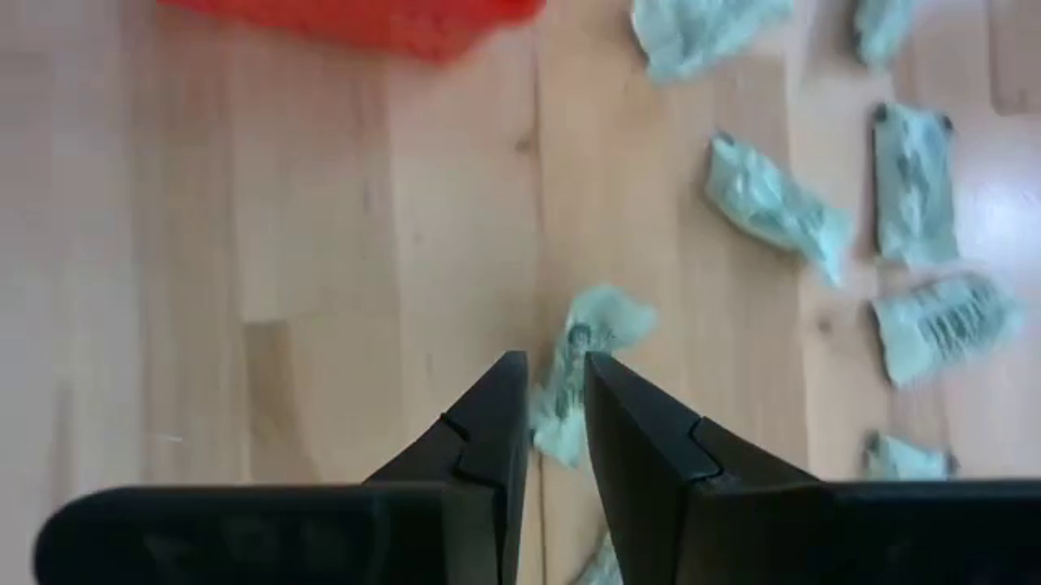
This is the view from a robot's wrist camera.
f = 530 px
Question: In a horizontally flipped, selfie-style version of this photo, is the red basket seen at (x=363, y=26) on the right or left?
Answer: right

Question: If you read the photo like a line of English text, does the pale green paper packet seen at (x=775, y=210) come after or before the middle?
Answer: after

